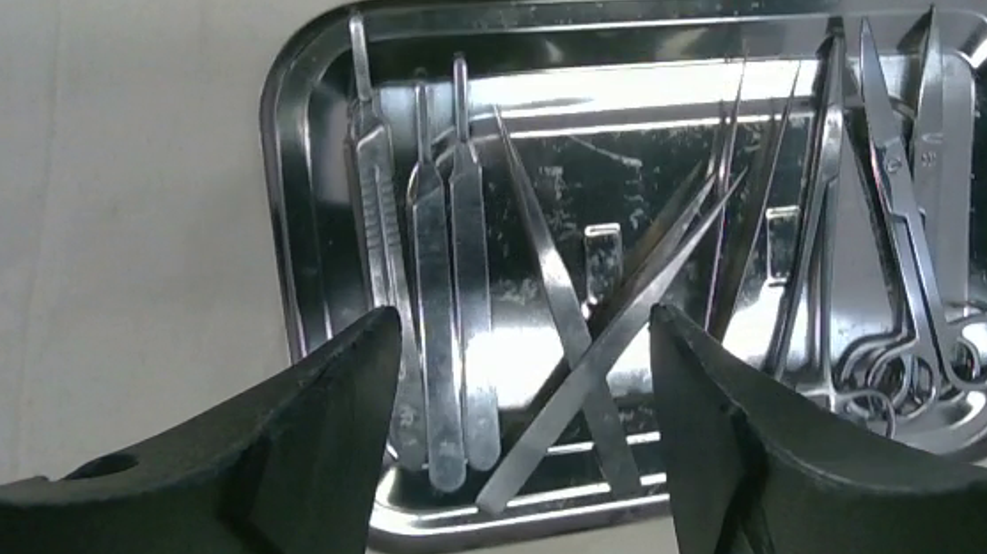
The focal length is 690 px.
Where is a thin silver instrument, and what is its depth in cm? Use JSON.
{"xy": [369, 137], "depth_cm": 19.6}
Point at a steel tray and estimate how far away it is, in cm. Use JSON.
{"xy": [610, 80], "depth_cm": 20.6}
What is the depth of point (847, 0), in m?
0.213
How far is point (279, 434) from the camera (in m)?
0.082
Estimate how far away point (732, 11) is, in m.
0.208
